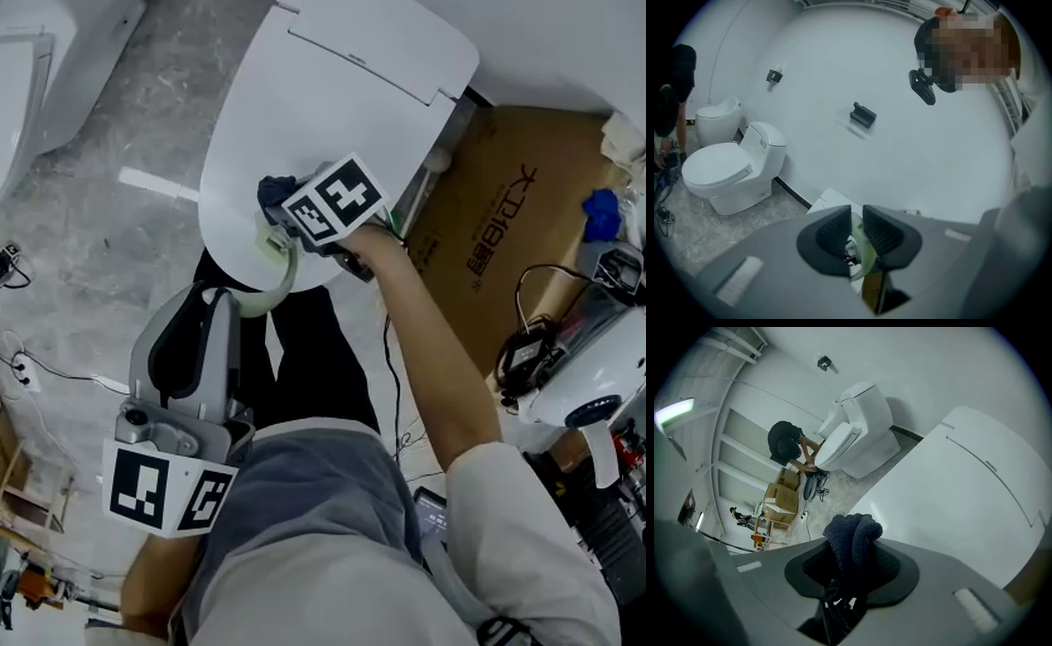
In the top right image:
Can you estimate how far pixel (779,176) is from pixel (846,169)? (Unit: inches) Estimated: 32.2in.
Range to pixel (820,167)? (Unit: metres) Approximately 0.782m.
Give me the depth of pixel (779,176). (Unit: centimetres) That's 88.9cm.
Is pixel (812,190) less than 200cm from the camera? Yes.
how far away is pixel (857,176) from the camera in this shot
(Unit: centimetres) About 74.6cm.
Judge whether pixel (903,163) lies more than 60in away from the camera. No.
